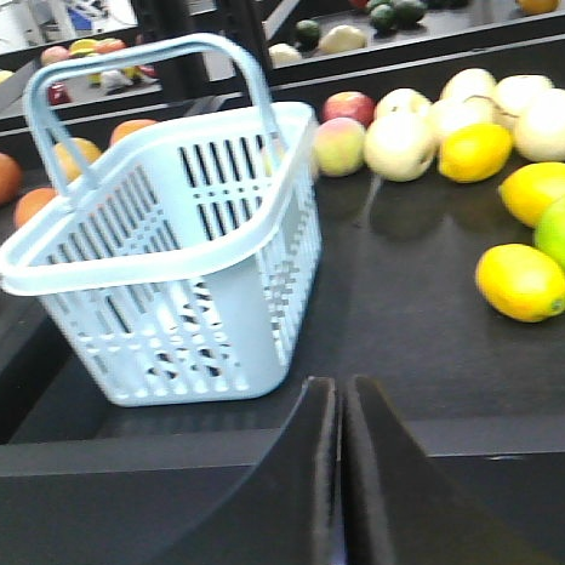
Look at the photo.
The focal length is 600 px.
In a top-to-bottom list of what's in the photo, would the lemon be placed after the red apple?
(A) yes
(B) no
A

If the robot finishes with the red apple and moves on to the lemon, is its sideways motion in the image to the right or left?
(A) right
(B) left
A

On a mirror-reversed display of this view, which side of the lemon would the red apple show up on, left or right?
(A) left
(B) right
B

Which image half, right or left, should the arm drop a lid in so it shares a side with the basket at x=170, y=261?
(A) right
(B) left
B

Should a rope on the basket at x=170, y=261 be pulled rightwards to centre it in the frame?
(A) yes
(B) no
A

Would an on-camera flash light the red apple more strongly than the lemon?
(A) no
(B) yes
A

